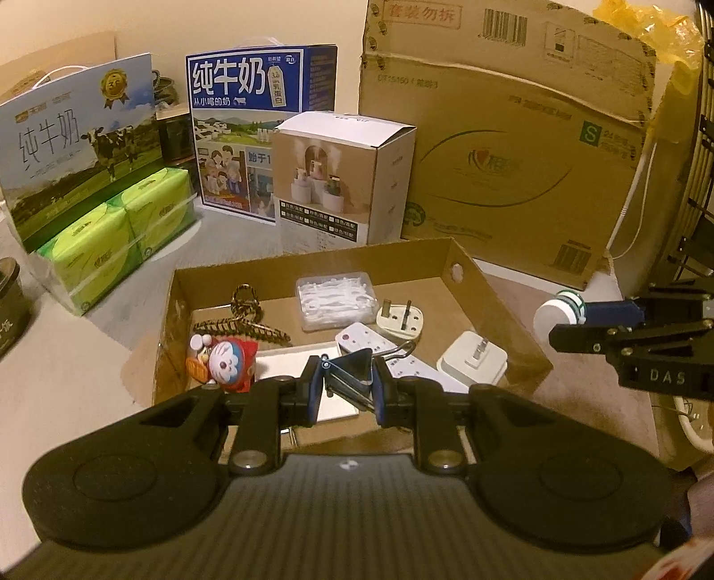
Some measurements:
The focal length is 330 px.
Question: Could you estimate how far the point at column 491, row 142 is from the camera?
a: 239 mm b: 373 mm
Answer: b

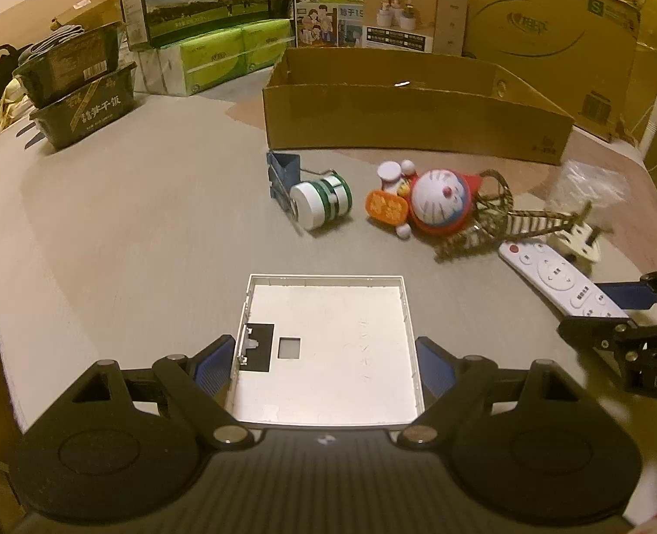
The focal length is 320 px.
Question: Could you estimate how far the point at column 472, row 331 is from the camera?
a: 168 mm b: 349 mm
Answer: a

